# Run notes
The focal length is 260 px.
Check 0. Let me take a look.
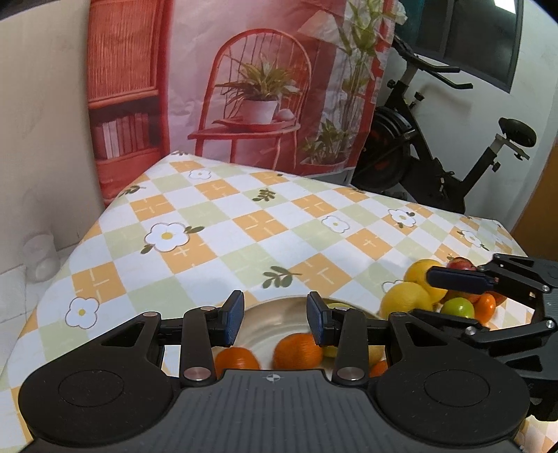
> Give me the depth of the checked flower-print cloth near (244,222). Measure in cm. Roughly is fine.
35 cm
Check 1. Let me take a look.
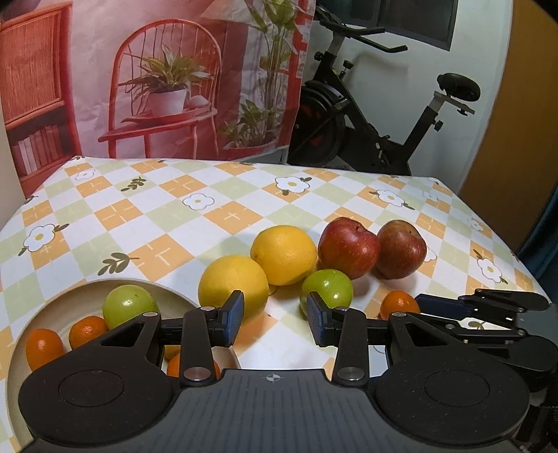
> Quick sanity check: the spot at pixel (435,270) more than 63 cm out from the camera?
No
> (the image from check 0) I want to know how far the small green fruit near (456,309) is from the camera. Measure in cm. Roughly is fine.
23 cm
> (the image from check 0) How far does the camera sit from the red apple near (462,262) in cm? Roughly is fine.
26 cm
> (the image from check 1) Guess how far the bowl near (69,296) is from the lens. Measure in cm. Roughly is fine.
17 cm
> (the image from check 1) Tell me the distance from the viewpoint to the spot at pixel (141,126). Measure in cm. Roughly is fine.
70 cm
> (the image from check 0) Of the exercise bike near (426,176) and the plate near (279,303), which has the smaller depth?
The plate
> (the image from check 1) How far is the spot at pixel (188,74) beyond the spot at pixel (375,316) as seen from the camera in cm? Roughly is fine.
48 cm
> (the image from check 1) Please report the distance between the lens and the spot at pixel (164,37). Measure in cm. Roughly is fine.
57 cm
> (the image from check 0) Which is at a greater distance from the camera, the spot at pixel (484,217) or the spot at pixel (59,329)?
The spot at pixel (484,217)
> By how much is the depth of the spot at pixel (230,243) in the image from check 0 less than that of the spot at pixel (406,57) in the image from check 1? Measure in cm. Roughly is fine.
72 cm
